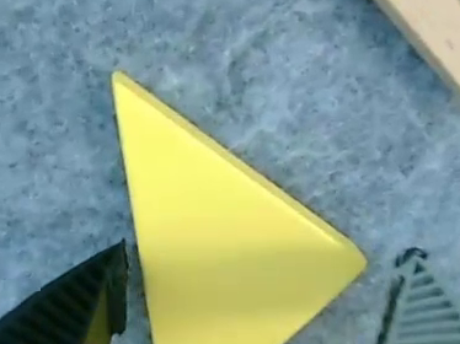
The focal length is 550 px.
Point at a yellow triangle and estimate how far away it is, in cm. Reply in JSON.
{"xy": [241, 264], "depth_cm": 12.1}
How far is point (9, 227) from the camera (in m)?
0.122
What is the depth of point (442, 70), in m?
0.104
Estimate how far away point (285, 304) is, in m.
0.127
